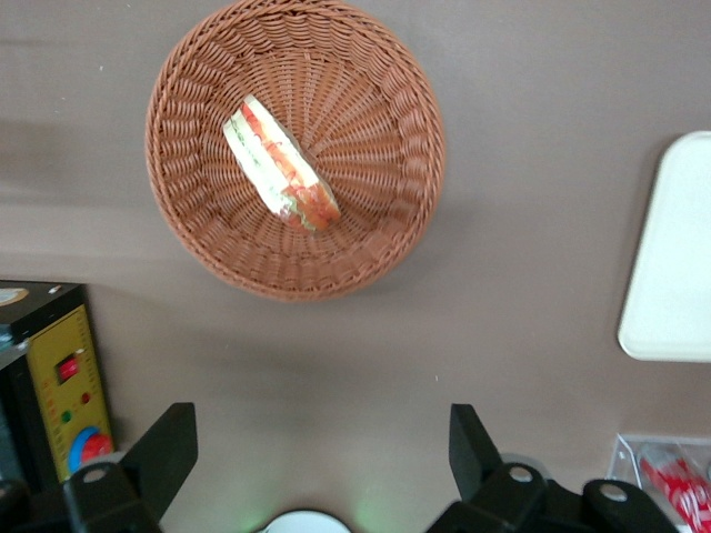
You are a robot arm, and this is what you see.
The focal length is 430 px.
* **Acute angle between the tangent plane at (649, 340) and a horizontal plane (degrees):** 2 degrees
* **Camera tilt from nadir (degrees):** 19 degrees
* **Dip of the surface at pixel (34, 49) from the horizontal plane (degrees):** 0 degrees
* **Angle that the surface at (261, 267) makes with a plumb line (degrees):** 29 degrees
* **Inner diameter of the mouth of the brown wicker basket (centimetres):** 27.4 centimetres
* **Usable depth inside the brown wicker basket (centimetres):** 4.6 centimetres
